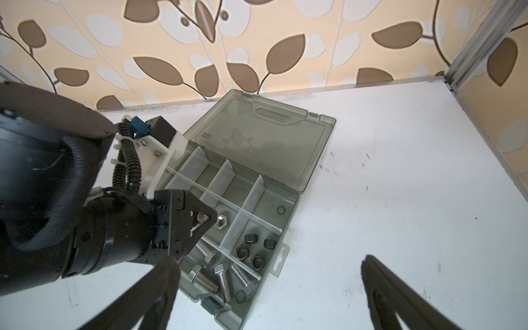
Pushing the thin silver screw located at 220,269 to the grey translucent plastic box located at 257,141 moves it, in depth from the camera, farther
In camera directions, the grey translucent plastic box located at 257,141 must be moved to the shiny silver hexagonal nut located at 222,220 by 6.0 cm left, 14.7 cm down and 8.1 cm back.
The gripper backs away from the thin silver screw by moving to the right.
Vertical direction in the photo, the thin silver screw to the grey translucent plastic box located at 257,141: up.
